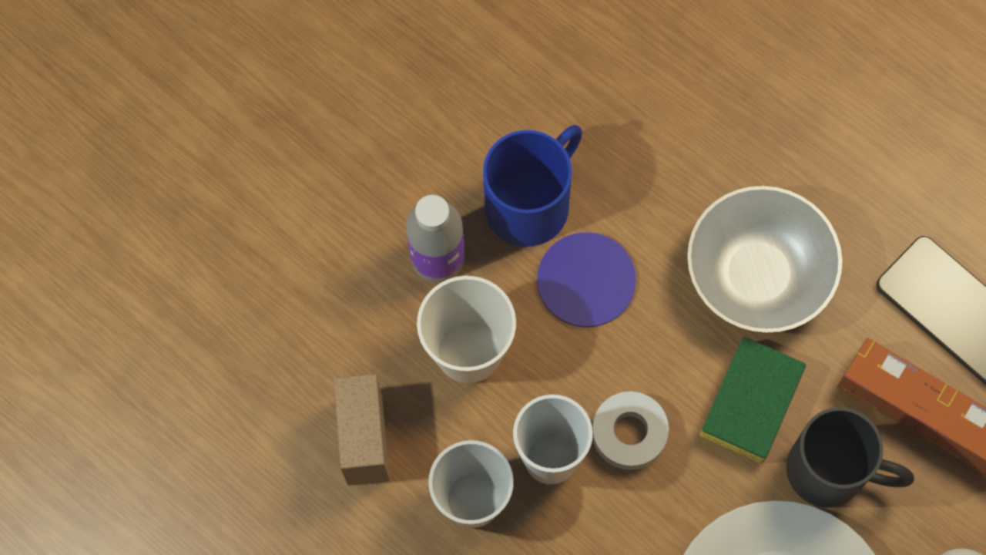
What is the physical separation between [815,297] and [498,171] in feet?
1.06

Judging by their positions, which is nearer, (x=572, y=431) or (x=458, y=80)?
(x=572, y=431)

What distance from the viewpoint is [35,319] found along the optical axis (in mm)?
1773

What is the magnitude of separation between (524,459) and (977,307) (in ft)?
1.54

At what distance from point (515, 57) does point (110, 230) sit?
0.43 m

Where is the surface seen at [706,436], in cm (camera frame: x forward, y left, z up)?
(172.0, -19.8, -14.8)

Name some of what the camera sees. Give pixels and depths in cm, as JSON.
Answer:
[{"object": "coaster", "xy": [586, 279], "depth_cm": 177.5}, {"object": "mug", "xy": [840, 459], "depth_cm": 171.8}]

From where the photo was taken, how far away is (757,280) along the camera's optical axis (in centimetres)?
177.3

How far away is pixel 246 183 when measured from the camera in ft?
5.95

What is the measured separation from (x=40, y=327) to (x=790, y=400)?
713 millimetres

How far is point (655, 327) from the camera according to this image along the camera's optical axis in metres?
1.76

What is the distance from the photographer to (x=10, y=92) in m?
1.85

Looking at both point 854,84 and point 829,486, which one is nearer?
point 829,486

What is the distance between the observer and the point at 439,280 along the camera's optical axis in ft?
5.81

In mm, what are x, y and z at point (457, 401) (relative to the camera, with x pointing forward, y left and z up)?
(1744, 33, -116)

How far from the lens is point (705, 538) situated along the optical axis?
1681 mm

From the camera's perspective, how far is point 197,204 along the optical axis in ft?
5.93
